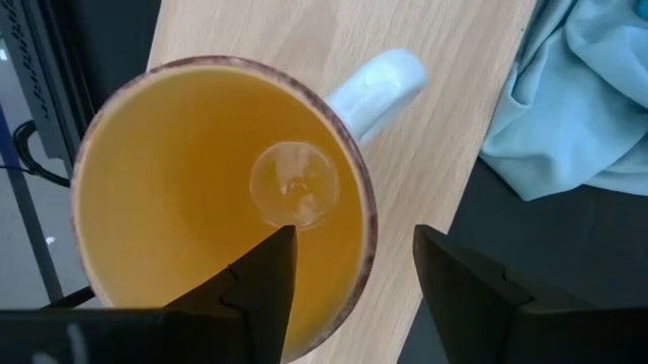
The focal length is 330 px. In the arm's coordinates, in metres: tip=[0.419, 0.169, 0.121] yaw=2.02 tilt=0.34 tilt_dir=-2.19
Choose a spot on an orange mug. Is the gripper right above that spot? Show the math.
Orange mug: at (218, 192)
Where the gripper would land: (357, 242)
Offset right in the image ~ -0.064 m
Offset up in the image ~ 0.014 m
Image right, in the arm's axes = (cos(yaw), sin(yaw)) = (cos(2.02), sin(2.02)) = (-0.434, 0.901)
Image up, in the arm's axes = (-sin(yaw), cos(yaw)) = (-0.901, -0.434)
Move = offset right * image right + offset up * image up = -0.064 * (-0.434, 0.901) + 0.014 * (-0.901, -0.434) = (0.015, -0.064) m
Goal = tip + move = (0.419, 0.169) + (0.015, -0.064) = (0.434, 0.105) m
Length of the move = sqrt(0.015**2 + (-0.064)**2) = 0.066 m
Lined up (within 0.02 m)? 0.066 >= 0.02, so no
